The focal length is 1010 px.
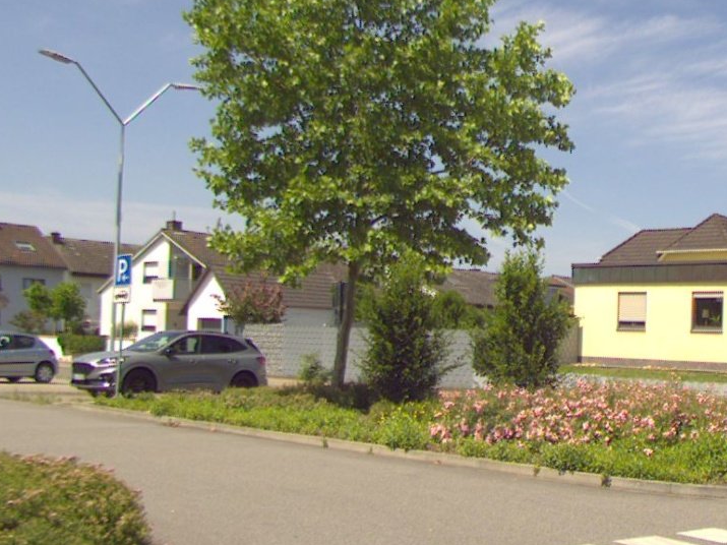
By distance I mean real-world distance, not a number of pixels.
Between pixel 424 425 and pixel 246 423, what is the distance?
11.4 feet

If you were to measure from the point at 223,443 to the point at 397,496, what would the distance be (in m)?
5.55

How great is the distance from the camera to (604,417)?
12428mm

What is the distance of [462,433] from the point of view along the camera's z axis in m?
13.9

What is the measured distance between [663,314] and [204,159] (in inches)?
730

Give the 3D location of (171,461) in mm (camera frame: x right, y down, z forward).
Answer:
(-2193, 2105, 12037)

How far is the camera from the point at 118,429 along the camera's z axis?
1630 cm

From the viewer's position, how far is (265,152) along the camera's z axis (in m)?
22.6

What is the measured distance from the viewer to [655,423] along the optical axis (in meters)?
11.7

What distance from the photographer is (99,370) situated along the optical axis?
22813 mm

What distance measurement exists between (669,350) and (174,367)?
17246 mm

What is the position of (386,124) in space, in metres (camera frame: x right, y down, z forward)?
(0.48, -2.71, 19.53)

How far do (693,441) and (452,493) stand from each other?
10.4 feet

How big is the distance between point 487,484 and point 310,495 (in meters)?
2.07

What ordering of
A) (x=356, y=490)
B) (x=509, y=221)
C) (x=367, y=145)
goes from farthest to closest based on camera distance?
(x=367, y=145) > (x=509, y=221) > (x=356, y=490)

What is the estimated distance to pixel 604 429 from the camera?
12303 millimetres

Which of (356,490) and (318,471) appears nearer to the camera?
(356,490)

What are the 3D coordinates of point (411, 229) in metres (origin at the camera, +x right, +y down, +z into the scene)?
(0.92, -0.78, 19.01)

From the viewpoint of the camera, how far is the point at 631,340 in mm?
34118

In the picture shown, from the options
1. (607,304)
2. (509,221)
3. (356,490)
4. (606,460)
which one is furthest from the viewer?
(607,304)

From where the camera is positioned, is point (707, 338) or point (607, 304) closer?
point (707, 338)

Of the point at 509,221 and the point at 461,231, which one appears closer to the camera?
the point at 509,221

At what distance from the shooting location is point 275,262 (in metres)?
18.2
